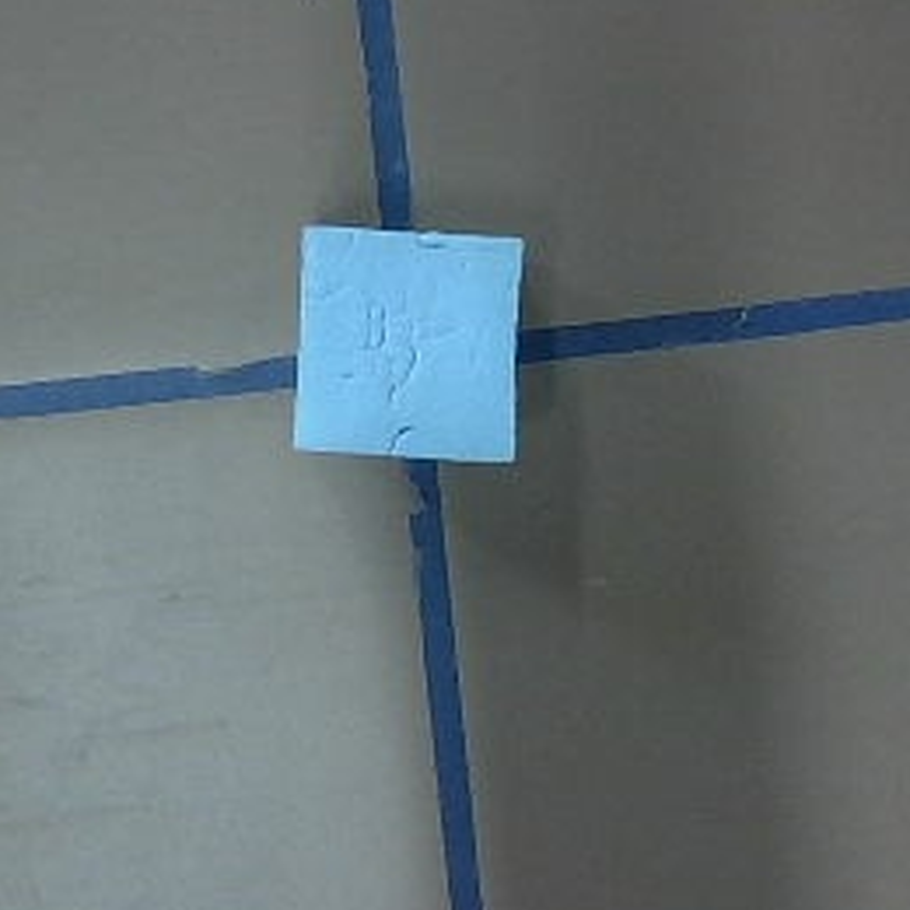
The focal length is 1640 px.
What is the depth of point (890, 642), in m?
0.514
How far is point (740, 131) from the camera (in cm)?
49.3
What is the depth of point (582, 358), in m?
0.501
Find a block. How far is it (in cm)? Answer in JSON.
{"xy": [407, 313], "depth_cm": 44.1}
